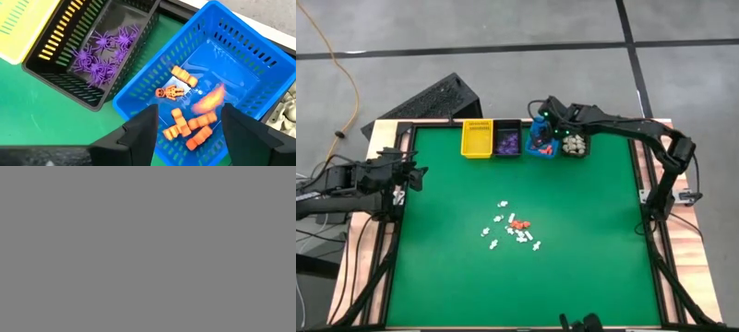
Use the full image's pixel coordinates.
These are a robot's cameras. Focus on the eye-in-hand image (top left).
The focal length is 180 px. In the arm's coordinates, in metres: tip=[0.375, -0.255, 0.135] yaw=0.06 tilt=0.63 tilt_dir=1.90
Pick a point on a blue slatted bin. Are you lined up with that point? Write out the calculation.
Blue slatted bin: pixel (258, 78)
Spot straight below the gripper: (199, 118)
Error right in the picture: about 0.074 m
Error up in the picture: about 0.047 m
Picture right, in the arm's axes = (cos(yaw), sin(yaw)) = (cos(0.06), sin(0.06)) = (0.998, 0.060)
Picture up, in the arm's axes = (-sin(yaw), cos(yaw)) = (-0.060, 0.998)
Move = error right * picture right + error up * picture up = 0.074 * (0.998, 0.060) + 0.047 * (-0.060, 0.998) = (0.071, 0.051) m
Target = tip + move = (0.375, -0.255) + (0.071, 0.051) = (0.446, -0.204) m
Length of the move = sqrt(0.071^2 + 0.051^2) = 0.087 m
Lined up (within 0.02 m)? 0.087 >= 0.02, so no
